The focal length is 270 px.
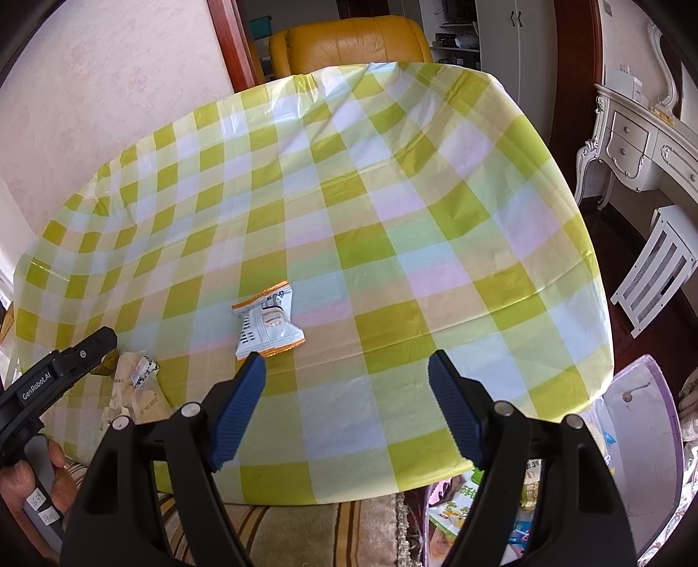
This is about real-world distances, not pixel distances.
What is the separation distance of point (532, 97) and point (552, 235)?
181.6 centimetres

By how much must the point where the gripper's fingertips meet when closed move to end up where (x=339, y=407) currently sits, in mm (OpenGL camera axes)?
(-7, -51, -54)

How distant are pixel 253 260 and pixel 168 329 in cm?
13.3

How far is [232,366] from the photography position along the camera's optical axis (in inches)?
8.60

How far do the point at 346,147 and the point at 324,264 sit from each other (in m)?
0.225

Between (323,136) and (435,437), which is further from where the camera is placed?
(323,136)

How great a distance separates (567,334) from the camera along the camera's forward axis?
17.4 cm

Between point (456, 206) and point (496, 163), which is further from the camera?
point (456, 206)

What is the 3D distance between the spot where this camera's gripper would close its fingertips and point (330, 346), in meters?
0.090

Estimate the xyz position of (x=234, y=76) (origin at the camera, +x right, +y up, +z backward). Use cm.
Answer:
(-30.3, 56.0, -50.3)

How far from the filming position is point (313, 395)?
0.631ft

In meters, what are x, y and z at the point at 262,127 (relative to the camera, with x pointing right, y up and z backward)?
(-0.171, 0.323, -0.453)

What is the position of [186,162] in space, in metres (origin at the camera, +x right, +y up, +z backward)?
(-0.339, 0.264, -0.447)

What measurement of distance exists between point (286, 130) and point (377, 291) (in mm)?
398

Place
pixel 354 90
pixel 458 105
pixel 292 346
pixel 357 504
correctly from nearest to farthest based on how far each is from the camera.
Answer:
pixel 357 504, pixel 292 346, pixel 458 105, pixel 354 90

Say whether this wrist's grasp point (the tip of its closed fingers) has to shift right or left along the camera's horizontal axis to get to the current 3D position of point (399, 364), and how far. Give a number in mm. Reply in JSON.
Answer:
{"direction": "right", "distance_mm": 38}

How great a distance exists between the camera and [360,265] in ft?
0.873

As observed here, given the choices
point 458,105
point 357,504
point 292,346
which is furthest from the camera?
point 458,105

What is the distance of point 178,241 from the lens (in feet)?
1.220

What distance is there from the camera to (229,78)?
51.0cm

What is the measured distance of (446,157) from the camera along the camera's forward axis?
0.280 metres

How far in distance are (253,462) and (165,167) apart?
583mm

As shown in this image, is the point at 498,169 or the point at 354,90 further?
the point at 354,90

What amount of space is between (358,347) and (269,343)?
0.238ft

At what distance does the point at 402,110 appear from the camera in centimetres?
35.0

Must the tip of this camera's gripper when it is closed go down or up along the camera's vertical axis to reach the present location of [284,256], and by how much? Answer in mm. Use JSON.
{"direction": "up", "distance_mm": 72}

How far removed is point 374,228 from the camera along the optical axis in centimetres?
29.5
